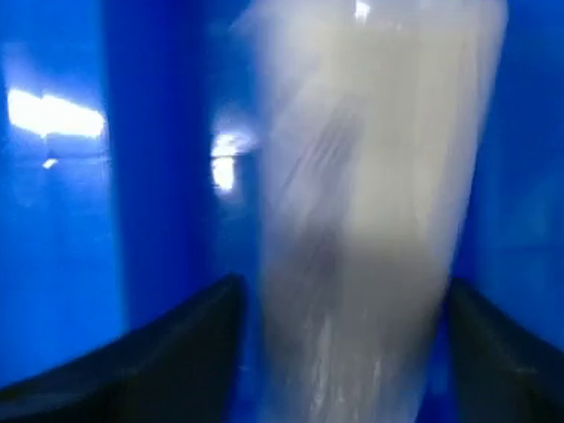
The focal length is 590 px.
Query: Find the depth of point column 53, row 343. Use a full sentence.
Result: Point column 53, row 343 appears at a camera distance of 0.202 meters.
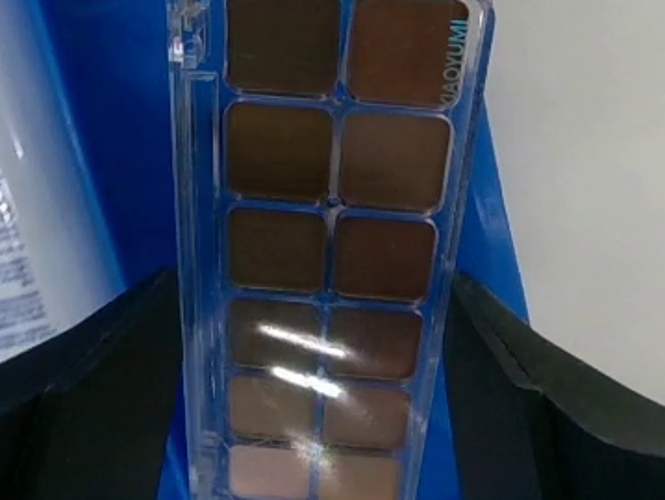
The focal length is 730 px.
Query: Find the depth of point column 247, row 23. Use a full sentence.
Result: Point column 247, row 23 appears at a camera distance of 0.117 meters.
